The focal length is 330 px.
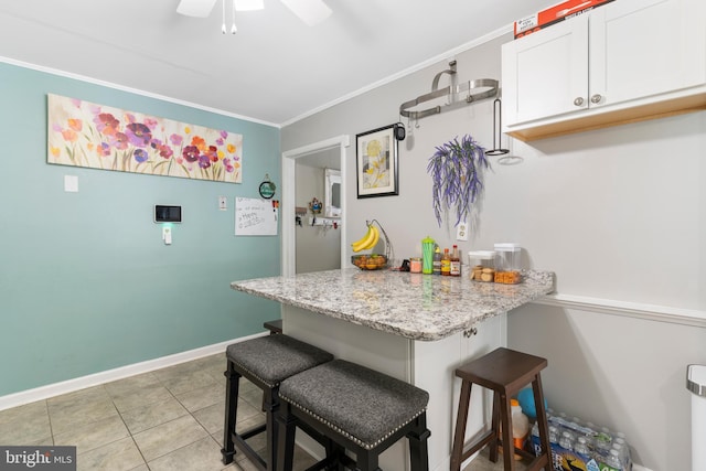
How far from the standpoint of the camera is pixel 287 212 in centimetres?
373

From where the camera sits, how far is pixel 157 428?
2.02 m

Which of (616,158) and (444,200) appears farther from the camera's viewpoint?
(444,200)

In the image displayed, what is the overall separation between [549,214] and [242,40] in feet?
6.87

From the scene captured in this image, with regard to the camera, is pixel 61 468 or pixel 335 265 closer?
pixel 61 468

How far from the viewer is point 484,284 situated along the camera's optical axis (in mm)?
1827

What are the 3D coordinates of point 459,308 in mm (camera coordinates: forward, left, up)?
(1241, -399, -273)

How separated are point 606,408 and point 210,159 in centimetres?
345

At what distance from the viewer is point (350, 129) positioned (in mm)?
2914

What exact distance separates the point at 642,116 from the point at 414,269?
143cm

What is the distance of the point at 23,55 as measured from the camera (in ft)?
7.26

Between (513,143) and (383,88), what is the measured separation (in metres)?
1.17

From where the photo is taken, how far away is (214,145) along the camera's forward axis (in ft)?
10.6

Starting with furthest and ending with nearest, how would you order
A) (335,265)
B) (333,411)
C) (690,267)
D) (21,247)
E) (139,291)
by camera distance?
(335,265) → (139,291) → (21,247) → (690,267) → (333,411)

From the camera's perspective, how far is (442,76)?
2.27 metres

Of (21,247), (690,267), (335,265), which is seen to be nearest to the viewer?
(690,267)

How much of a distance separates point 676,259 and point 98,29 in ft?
10.6

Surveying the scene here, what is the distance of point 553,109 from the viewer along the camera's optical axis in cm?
155

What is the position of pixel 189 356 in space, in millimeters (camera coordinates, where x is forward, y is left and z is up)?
(3088, 1528, -1132)

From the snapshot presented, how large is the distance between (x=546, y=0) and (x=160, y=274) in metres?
3.34

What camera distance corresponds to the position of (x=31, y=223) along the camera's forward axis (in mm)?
2348

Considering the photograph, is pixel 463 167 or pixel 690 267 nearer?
pixel 690 267

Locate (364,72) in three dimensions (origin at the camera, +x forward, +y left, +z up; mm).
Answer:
(2500, -87, 1233)
